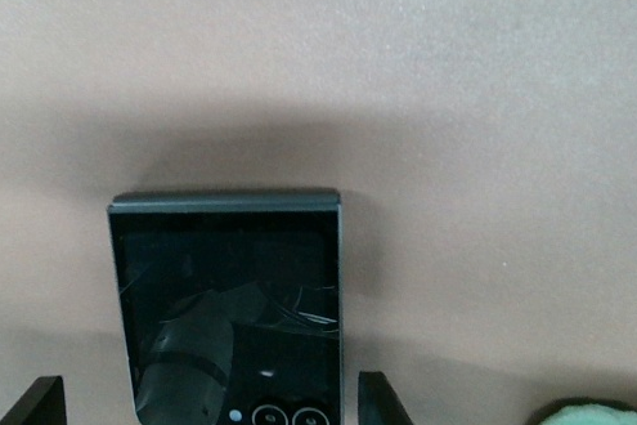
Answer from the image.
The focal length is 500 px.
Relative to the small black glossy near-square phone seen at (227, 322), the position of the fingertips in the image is lower.
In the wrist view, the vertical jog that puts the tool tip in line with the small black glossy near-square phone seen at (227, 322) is 2.3 centimeters up.
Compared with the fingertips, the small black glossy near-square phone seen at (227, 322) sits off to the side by 0.5 centimeters right.
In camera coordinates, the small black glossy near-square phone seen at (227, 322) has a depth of 15.6 centimeters.
